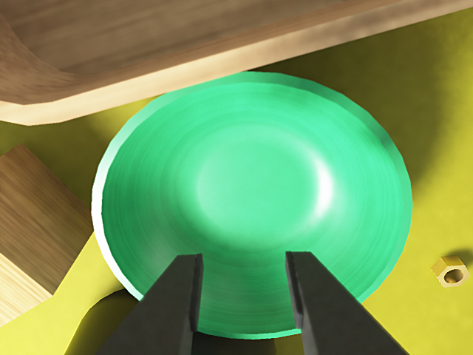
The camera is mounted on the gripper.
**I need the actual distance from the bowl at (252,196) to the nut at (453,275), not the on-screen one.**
Estimated: 4.1 inches.

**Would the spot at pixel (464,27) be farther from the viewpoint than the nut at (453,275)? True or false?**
false

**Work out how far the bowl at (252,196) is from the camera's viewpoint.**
That's 5.9 inches.

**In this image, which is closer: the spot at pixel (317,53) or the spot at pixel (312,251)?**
The spot at pixel (317,53), it seems.

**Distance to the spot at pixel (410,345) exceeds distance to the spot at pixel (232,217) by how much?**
1.6 inches farther.

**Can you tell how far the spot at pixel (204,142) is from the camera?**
Somewhere near 5.5 inches.

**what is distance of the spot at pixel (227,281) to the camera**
It's about 6.3 inches away.

